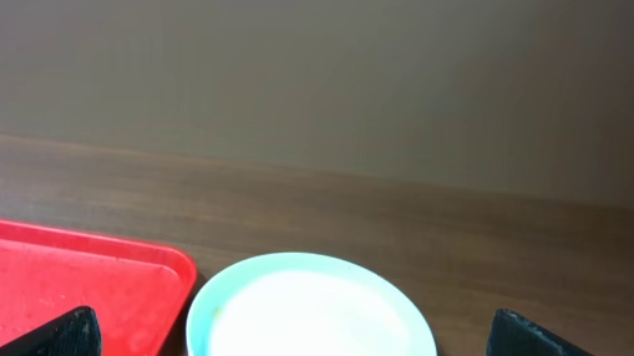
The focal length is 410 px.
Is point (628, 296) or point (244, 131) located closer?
point (628, 296)

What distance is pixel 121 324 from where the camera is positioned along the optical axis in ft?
1.016

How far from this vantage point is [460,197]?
0.599m

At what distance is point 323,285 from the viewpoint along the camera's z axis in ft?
1.222

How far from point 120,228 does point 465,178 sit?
1.553 ft

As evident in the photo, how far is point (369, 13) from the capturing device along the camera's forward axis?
1.690ft

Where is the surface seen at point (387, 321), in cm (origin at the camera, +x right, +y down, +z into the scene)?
(5.9, 12.1, 34.3)

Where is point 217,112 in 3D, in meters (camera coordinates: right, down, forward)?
(-0.146, -0.096, 0.584)

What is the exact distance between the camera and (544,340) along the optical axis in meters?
0.078

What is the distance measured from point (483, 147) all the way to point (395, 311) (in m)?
0.334

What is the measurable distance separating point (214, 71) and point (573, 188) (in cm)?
54.6

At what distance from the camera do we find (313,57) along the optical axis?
543 mm

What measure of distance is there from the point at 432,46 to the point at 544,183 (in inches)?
10.57

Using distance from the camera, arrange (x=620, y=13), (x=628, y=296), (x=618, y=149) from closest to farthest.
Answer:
(x=628, y=296)
(x=620, y=13)
(x=618, y=149)

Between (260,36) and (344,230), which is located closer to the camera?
(344,230)

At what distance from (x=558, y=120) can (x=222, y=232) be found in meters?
0.471

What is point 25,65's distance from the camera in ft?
1.872

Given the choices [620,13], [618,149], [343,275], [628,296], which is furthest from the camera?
[618,149]

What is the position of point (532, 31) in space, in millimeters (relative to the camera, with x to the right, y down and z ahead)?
(269, -183, 518)

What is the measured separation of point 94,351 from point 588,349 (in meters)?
0.404

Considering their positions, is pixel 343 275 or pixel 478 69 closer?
pixel 343 275

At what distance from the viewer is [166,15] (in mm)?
529

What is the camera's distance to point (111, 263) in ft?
1.219
